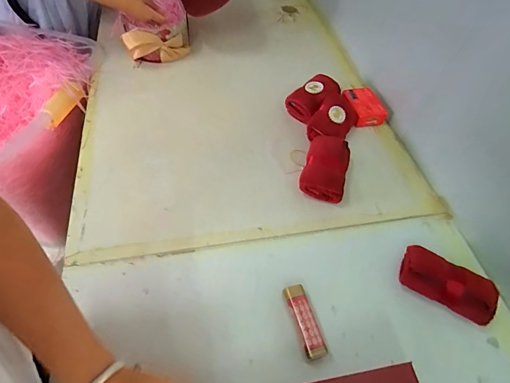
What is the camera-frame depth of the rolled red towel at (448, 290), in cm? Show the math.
Edge pixels: (401, 260), (497, 308)
Physical size across the line of sight ≈ 17.2 cm
Apparent size = √((497 - 401)² + (308 - 260)²) = 107 px
Focal length ≈ 330 px
Depth = focal length × physical size / apparent size = 330 × 17.2 / 107 = 53.0 cm
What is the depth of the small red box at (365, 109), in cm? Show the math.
Edge pixels: (359, 87), (374, 126)
Physical size across the line of sight ≈ 10.0 cm
Apparent size = √((374 - 359)² + (126 - 87)²) = 42 px
Depth = focal length × physical size / apparent size = 330 × 10.0 / 42 = 78.6 cm
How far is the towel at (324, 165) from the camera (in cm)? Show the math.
Edge pixels: (331, 136), (318, 200)
Physical size across the line of sight ≈ 13.1 cm
Apparent size = √((331 - 318)² + (200 - 136)²) = 65 px
Depth = focal length × physical size / apparent size = 330 × 13.1 / 65 = 66.5 cm
